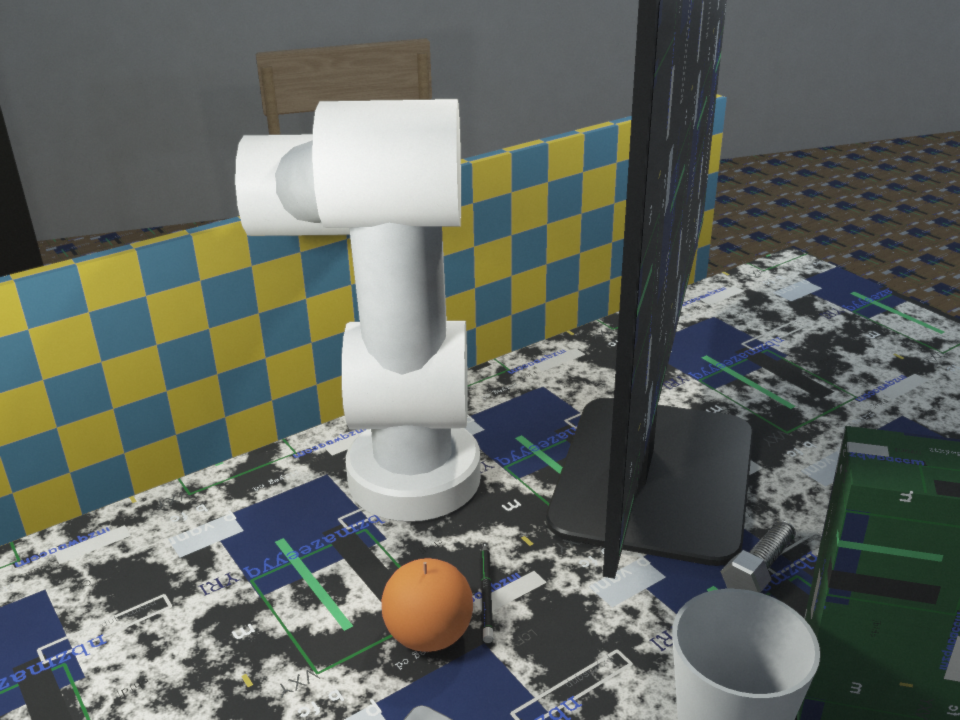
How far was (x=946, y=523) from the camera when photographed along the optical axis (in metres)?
0.582

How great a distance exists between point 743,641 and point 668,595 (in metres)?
0.132

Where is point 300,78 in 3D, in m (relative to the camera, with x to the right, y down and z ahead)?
(-0.433, -0.679, 2.400)

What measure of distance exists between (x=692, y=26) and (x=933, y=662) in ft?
1.428

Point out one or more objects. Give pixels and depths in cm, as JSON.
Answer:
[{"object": "bolt", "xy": [758, 559], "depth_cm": 79.5}]

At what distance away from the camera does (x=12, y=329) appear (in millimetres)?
951

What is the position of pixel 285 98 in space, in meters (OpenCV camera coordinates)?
(-0.472, -0.634, 2.414)

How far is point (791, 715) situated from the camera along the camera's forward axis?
2.017ft

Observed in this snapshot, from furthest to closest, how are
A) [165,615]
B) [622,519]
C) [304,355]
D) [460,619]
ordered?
[304,355], [165,615], [460,619], [622,519]

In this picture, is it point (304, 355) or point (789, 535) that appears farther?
point (304, 355)

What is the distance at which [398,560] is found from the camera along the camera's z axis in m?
0.846

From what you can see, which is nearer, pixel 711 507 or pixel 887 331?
pixel 711 507

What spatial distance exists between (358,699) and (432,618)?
0.079 metres

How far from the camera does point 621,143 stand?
1312 millimetres

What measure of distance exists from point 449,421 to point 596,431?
19.5 centimetres

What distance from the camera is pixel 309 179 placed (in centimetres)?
81.5

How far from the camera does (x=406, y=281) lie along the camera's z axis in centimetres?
77.7

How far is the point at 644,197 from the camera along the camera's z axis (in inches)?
19.86
